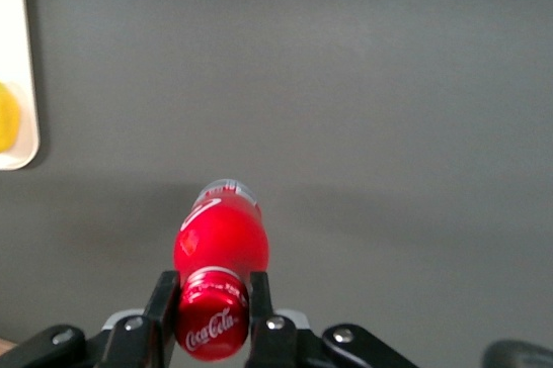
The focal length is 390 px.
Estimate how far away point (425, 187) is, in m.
0.441
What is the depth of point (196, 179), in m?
0.440
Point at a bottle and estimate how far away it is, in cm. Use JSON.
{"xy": [221, 242], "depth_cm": 17.5}
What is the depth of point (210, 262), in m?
0.163
